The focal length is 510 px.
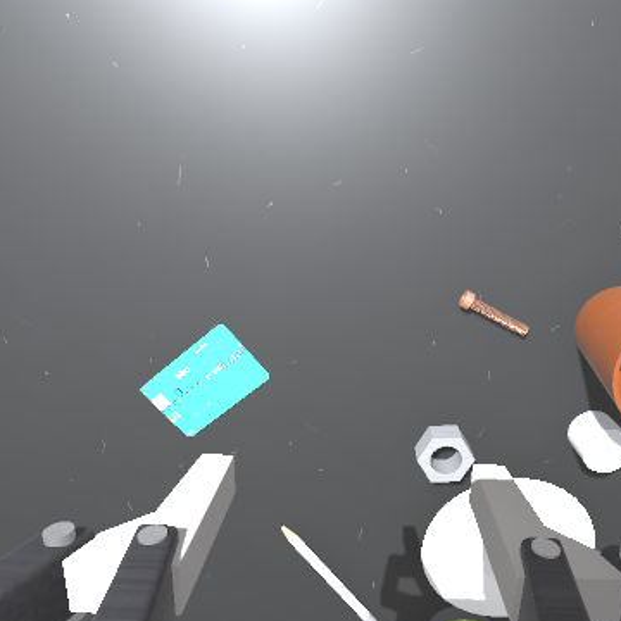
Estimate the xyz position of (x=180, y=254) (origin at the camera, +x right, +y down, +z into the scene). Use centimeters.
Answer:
(-8.8, -3.7, 37.4)

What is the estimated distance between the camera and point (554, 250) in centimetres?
34.5

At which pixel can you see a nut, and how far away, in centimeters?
(445,466), 38.7 centimeters

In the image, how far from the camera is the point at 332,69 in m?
0.33

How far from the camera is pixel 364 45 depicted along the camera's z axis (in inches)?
12.87

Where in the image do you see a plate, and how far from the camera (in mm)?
[464, 552], 414 mm

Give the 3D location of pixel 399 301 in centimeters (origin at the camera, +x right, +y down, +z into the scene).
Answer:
(6.6, -0.6, 36.6)

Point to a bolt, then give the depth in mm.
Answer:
(492, 313), 352 mm

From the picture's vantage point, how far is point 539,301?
1.165 feet

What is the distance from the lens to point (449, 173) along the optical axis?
1.116 feet

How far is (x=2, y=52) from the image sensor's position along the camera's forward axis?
0.35 metres

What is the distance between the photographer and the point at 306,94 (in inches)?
13.31

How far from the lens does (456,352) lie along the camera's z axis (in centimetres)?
37.2

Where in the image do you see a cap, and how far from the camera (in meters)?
(599, 442), 0.347 meters

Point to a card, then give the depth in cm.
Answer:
(206,380), 39.7 cm

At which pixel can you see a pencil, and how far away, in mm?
[330,577], 429 mm
